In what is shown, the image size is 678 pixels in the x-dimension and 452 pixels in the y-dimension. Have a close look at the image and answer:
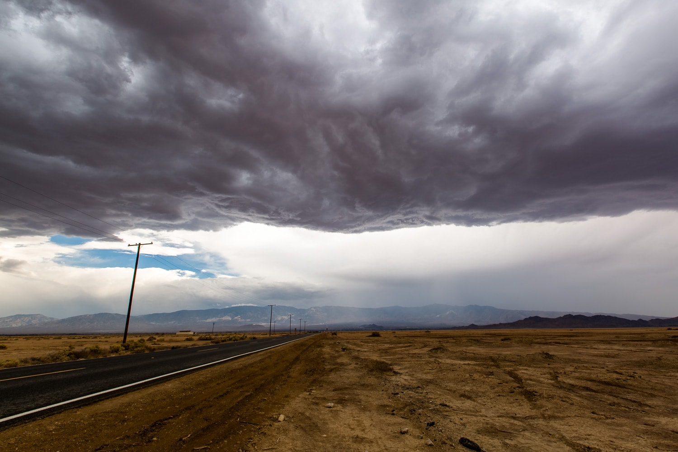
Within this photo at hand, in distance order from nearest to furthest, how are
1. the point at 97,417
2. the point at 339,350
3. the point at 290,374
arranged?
the point at 97,417, the point at 290,374, the point at 339,350

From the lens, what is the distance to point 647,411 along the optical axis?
8.04 meters

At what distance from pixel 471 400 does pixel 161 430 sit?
8131mm

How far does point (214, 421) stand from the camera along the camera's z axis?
6.91 metres

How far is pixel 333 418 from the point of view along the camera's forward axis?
24.4 feet

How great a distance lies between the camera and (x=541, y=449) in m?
5.69

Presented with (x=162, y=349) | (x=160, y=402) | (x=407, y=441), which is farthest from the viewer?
(x=162, y=349)

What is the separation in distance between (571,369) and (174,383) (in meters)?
16.6

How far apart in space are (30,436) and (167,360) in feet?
50.0

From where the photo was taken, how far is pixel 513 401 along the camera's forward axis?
9.03m

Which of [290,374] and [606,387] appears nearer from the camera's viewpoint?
[606,387]

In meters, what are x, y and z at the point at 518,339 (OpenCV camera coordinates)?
(22.39, 14.11, 38.88)

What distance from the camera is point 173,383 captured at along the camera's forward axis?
1136 centimetres

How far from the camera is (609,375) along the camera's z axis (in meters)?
12.6

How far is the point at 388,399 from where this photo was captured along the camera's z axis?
30.3ft

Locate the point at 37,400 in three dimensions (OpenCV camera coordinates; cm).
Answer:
(-832, 482, 860)

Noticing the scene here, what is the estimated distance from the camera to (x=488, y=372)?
1338 centimetres

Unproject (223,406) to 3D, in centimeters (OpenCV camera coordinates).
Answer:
(-305, 477, 827)

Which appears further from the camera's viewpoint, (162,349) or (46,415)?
(162,349)

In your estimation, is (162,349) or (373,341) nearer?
(162,349)

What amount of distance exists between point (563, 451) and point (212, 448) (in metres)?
6.21

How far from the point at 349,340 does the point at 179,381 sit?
4234 centimetres

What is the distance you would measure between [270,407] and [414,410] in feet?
12.4
